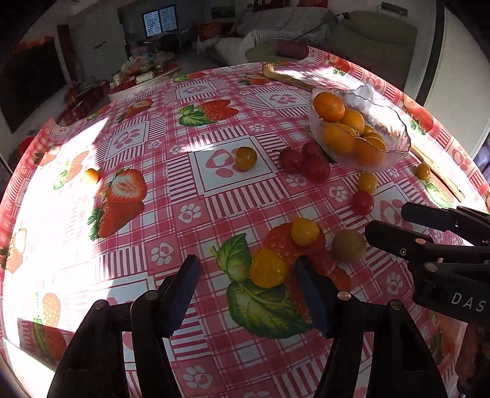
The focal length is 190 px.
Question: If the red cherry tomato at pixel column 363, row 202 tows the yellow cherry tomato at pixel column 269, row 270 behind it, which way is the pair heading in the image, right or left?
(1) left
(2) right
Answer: (2) right

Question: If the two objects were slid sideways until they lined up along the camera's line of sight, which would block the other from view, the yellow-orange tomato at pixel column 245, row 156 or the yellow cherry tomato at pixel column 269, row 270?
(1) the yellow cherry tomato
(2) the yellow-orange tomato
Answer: (1) the yellow cherry tomato

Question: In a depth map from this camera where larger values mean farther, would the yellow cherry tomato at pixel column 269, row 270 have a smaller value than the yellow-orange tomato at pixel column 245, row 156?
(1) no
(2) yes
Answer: (2) yes

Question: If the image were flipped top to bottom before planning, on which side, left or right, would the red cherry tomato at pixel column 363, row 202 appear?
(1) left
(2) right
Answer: (2) right

